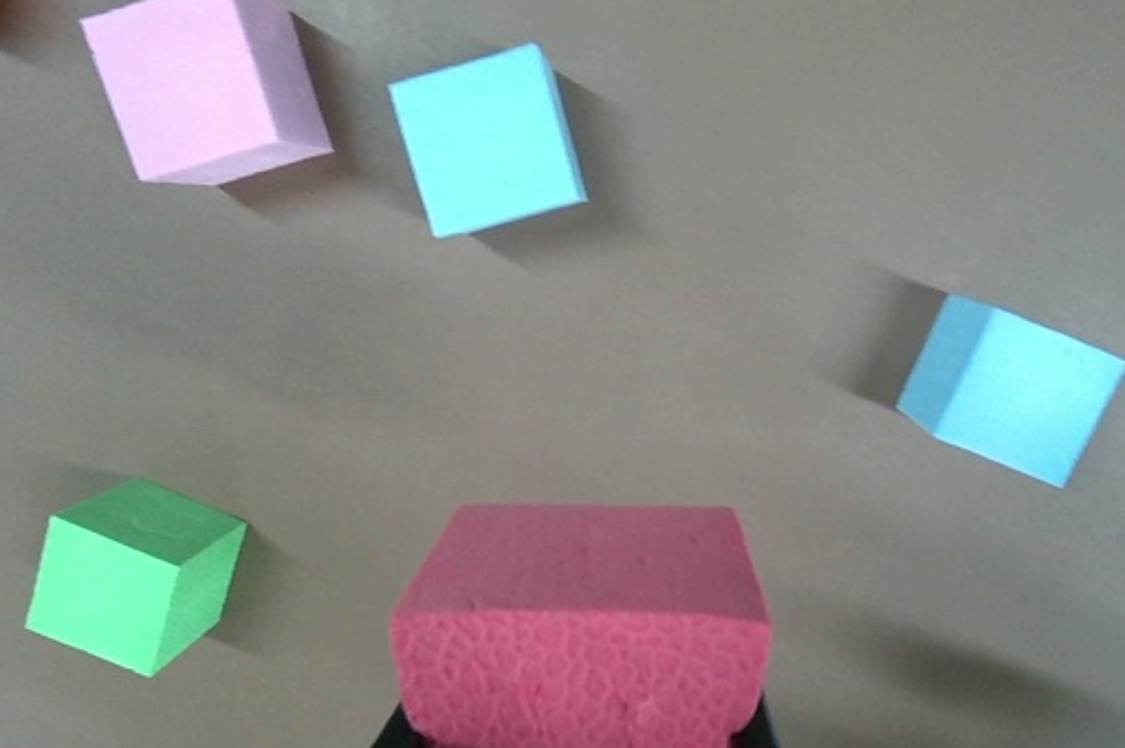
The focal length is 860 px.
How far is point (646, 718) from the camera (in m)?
0.132
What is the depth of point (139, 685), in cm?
46.0
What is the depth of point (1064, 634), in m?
0.444
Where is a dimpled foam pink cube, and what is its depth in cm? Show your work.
Position in the image: (580, 647)
Edges: (417, 726), (740, 726)
Apparent span = 740 − 417 = 323 px
True span ≈ 5.2 cm
Depth = focal length × true span ÷ apparent span = 860 × 5.2 ÷ 323 = 13.8 cm
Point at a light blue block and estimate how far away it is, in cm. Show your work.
Position in the image: (483, 122)
Edges: (467, 64), (512, 220)
Apparent span = √((512 − 467)² + (220 − 64)²) = 162 px
True span ≈ 6.1 cm
Depth = focal length × true span ÷ apparent span = 860 × 6.1 ÷ 162 = 32.4 cm
